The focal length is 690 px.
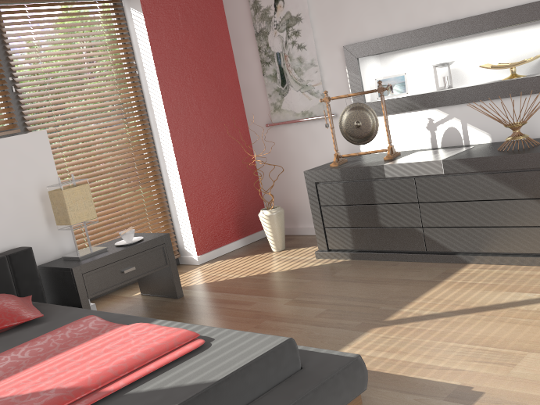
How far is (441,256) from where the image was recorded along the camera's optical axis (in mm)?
4028

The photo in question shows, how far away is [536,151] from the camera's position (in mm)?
3550

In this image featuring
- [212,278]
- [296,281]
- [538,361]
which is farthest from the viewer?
[212,278]

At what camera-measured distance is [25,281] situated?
157 inches

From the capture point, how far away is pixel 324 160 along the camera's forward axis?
521 cm

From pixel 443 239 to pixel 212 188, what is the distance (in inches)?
79.5

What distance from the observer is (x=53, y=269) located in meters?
4.06

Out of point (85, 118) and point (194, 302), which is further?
point (85, 118)

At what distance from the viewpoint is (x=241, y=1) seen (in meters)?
5.38

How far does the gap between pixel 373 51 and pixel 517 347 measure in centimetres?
252

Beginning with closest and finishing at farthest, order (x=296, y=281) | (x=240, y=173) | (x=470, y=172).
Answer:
1. (x=470, y=172)
2. (x=296, y=281)
3. (x=240, y=173)

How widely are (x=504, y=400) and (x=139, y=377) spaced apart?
1243 millimetres

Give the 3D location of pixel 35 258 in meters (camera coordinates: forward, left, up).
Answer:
(4.23, 1.41, -0.34)

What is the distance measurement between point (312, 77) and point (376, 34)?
0.62 m

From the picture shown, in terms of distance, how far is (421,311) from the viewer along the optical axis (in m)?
3.33

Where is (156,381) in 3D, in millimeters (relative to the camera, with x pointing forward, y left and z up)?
(2325, 378, -597)

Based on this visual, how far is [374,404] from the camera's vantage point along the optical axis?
2.50 meters

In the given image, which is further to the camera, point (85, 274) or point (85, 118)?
point (85, 118)

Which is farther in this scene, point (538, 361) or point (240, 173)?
point (240, 173)

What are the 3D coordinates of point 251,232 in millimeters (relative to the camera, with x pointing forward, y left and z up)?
(5661, 152, -246)

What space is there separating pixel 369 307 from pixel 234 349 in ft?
4.09

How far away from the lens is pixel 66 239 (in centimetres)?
437

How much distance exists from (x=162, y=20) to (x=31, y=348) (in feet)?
9.69
